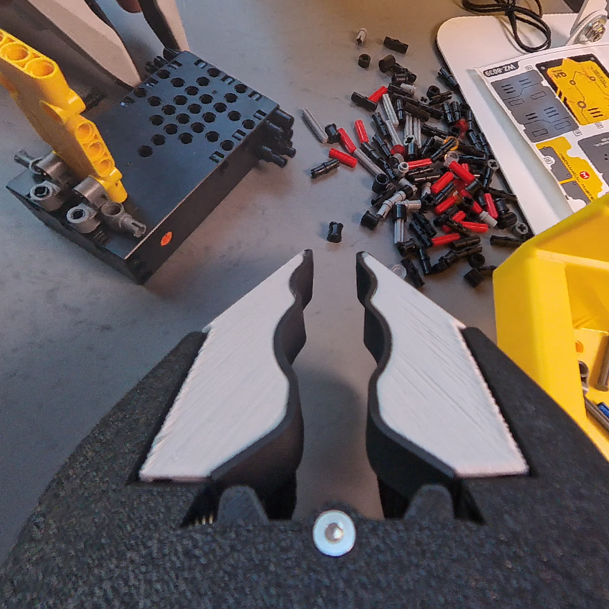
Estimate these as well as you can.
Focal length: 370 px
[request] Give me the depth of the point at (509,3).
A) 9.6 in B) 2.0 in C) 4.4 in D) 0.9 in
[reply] A
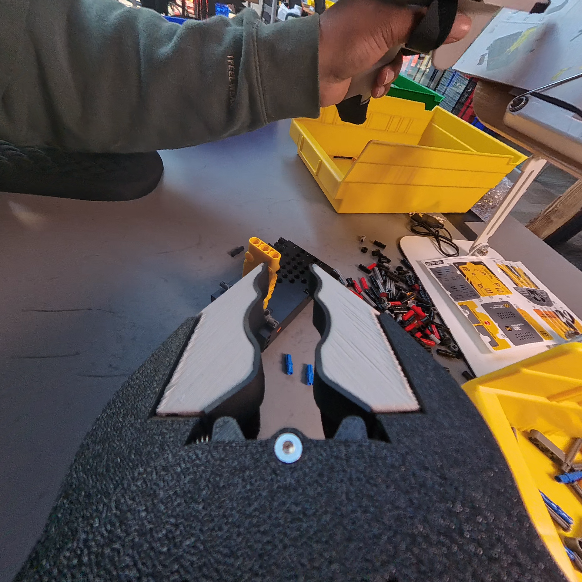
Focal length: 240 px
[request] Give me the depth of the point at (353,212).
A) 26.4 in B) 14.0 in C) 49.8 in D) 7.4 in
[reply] B
